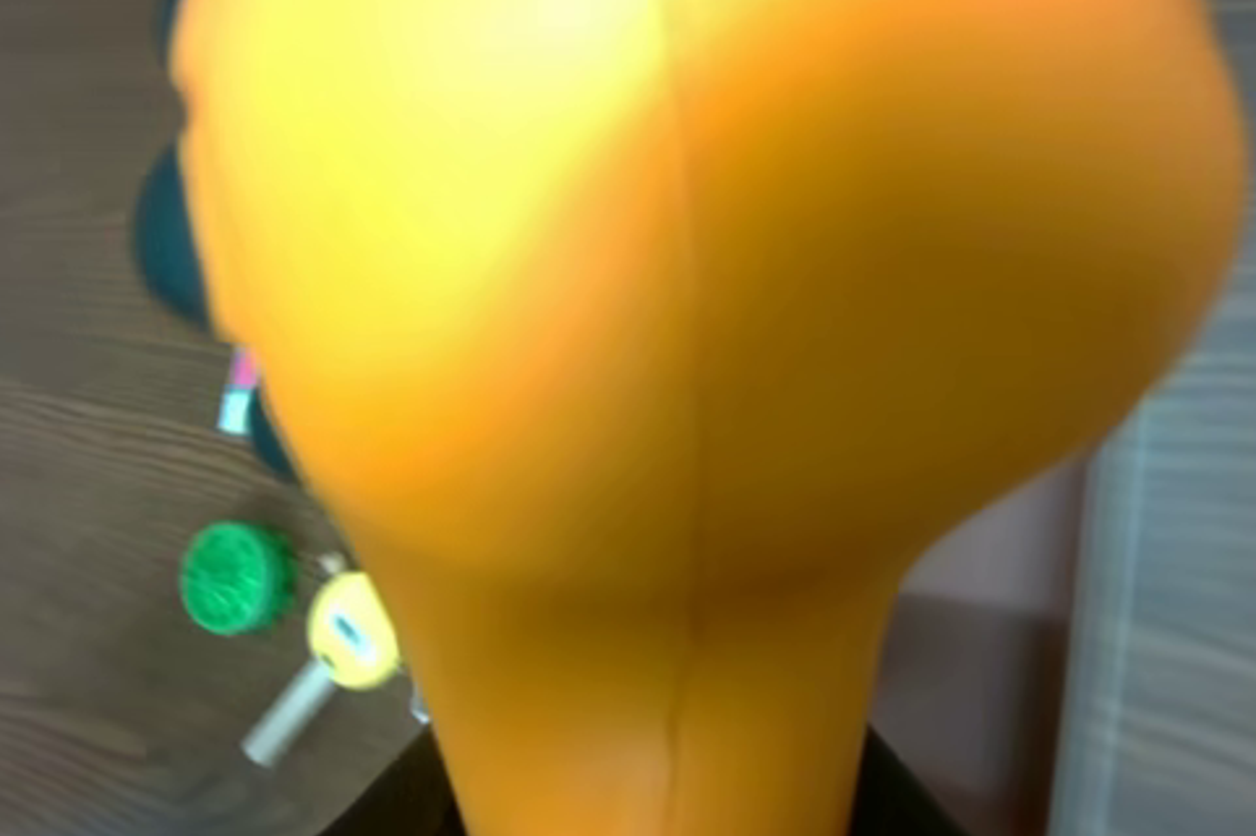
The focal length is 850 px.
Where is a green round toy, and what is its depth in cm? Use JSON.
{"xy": [238, 565], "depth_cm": 40.1}
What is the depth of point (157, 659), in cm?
44.0
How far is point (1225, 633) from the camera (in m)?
0.271
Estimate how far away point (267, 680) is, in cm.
41.1
